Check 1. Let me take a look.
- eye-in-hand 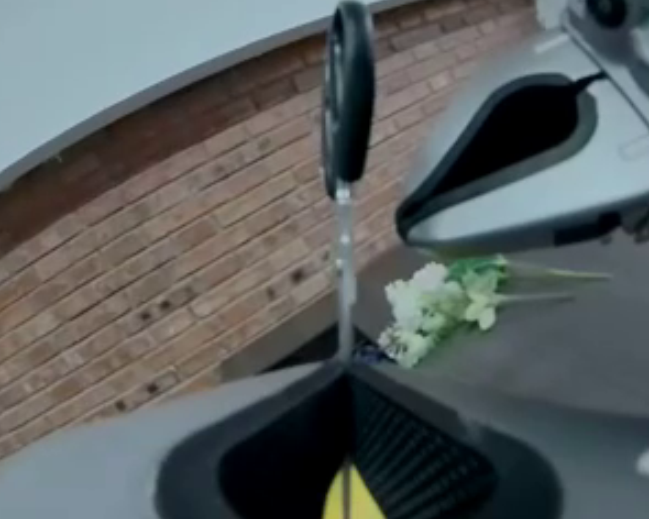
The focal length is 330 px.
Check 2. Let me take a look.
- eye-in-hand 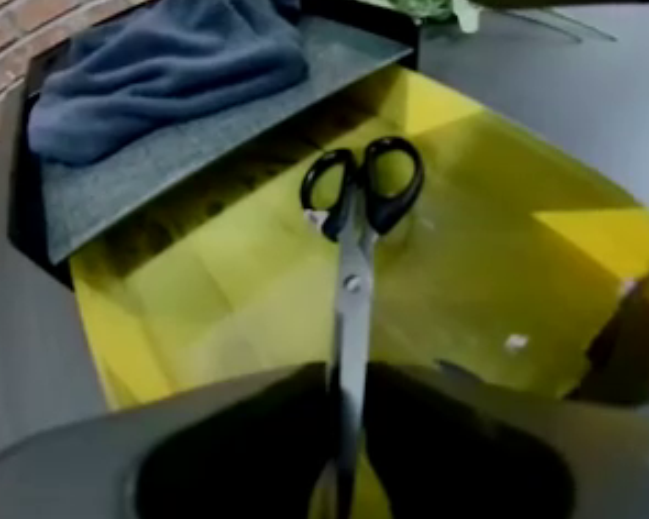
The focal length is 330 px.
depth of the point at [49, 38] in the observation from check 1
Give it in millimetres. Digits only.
520
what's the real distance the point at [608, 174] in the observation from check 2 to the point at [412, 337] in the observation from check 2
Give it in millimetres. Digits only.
173
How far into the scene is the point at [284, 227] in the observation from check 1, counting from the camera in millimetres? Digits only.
909
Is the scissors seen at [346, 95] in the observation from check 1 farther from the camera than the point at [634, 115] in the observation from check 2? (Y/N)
N
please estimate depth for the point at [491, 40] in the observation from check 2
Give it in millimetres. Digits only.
267
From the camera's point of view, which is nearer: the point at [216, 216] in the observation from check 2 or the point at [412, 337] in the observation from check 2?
point at [412, 337] in the observation from check 2
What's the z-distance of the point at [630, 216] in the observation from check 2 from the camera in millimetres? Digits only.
112
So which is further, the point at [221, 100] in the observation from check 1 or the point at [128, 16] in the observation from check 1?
point at [221, 100] in the observation from check 1
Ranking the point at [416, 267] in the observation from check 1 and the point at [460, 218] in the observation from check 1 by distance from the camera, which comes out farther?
point at [416, 267] in the observation from check 1
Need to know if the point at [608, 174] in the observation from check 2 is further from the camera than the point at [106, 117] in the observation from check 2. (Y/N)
Y
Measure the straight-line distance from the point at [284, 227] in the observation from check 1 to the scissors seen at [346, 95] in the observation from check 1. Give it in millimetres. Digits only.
817
